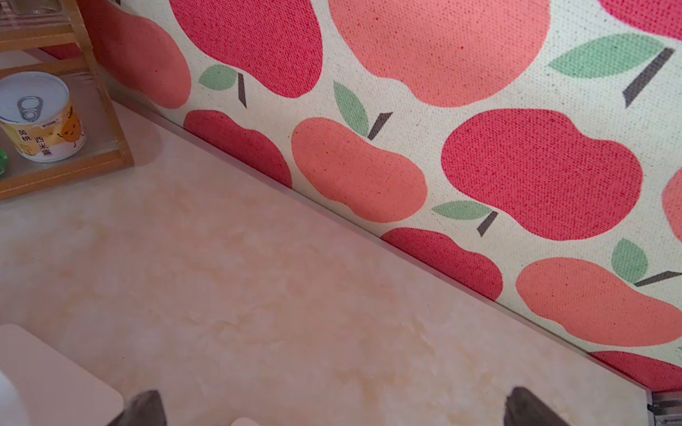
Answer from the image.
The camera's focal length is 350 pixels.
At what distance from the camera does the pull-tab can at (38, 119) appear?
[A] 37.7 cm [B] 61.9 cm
A
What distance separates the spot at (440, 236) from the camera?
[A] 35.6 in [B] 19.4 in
B
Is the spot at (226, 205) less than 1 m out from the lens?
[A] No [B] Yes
B
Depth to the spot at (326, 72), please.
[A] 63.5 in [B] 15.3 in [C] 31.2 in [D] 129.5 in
B
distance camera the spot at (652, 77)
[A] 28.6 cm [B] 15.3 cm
A
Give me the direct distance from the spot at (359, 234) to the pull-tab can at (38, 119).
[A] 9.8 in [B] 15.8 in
B
